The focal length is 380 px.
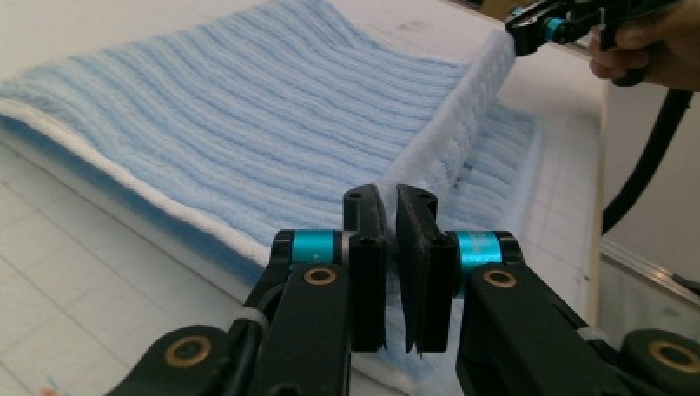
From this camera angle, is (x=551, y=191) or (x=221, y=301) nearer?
(x=221, y=301)

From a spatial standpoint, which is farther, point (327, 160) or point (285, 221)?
point (327, 160)

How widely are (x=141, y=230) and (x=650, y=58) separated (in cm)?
38.1

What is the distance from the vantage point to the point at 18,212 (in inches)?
5.93

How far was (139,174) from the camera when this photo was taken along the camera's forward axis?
0.573 feet

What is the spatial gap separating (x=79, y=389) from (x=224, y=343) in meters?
0.092

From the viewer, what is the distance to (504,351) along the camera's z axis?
57 mm

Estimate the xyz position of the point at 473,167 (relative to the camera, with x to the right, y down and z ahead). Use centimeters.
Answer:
(7.9, -2.0, 24.3)

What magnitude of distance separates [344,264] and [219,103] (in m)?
0.176

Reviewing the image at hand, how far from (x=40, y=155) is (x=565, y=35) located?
0.319 meters

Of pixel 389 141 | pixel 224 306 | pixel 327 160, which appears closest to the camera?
pixel 224 306

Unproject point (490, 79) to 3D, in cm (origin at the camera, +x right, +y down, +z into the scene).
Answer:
(10.0, -8.4, 26.7)

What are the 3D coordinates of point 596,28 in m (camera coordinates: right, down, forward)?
(0.185, -0.127, 0.282)

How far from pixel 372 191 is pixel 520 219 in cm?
14.4

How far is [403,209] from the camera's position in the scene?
0.097 m

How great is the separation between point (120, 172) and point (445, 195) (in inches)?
6.24

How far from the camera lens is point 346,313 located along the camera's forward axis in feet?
0.201

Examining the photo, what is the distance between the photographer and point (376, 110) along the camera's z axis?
25.8 centimetres

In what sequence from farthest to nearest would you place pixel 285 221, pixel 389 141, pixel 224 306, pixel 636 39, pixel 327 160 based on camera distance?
pixel 636 39
pixel 389 141
pixel 327 160
pixel 285 221
pixel 224 306

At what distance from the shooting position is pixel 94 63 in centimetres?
21.5

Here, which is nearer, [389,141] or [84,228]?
[84,228]

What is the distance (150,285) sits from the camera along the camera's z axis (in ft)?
0.461

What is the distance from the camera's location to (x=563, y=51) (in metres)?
0.489
